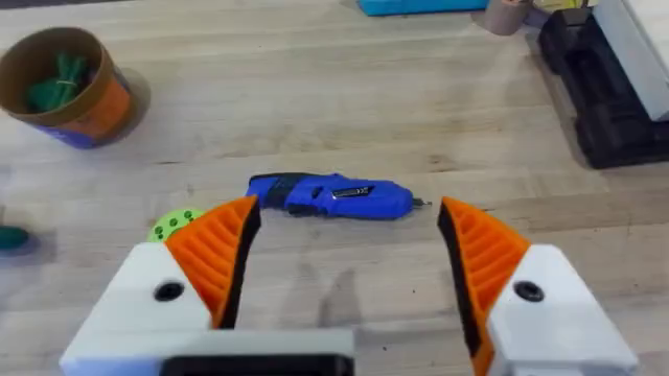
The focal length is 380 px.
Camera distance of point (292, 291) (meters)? Around 0.459 meters.
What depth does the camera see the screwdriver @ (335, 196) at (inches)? Roughly 17.8 inches from the viewpoint.
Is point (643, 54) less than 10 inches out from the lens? No
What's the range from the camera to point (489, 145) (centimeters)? The camera is 52.7 centimeters from point (489, 145).
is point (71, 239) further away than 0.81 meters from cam No
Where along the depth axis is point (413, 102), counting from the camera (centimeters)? Roughly 55.7 centimeters from the viewpoint.
